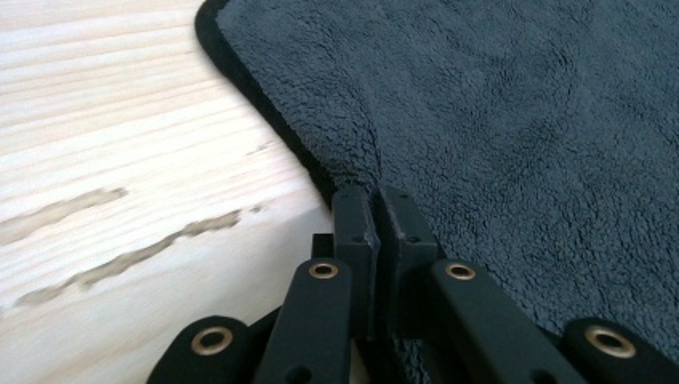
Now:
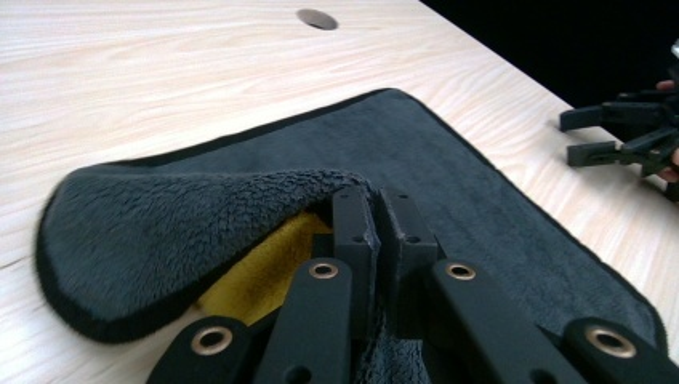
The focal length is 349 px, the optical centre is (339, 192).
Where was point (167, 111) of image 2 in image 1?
out of view
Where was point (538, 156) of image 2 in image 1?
out of view
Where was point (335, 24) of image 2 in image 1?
out of view
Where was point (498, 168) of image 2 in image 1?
out of view
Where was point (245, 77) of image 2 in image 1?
out of view
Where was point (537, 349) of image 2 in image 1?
on the gripper
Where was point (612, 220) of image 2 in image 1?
out of view
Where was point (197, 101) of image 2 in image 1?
out of view
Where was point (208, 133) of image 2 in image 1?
out of view
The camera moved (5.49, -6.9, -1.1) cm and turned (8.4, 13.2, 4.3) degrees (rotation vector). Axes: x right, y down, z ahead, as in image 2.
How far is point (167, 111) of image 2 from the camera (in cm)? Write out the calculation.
Same point in image 1: out of view, so can't triangulate
Estimated depth ≈ 24.3 cm
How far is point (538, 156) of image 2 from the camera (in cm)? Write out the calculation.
Same point in image 1: out of view, so can't triangulate
Estimated depth ≈ 36.1 cm
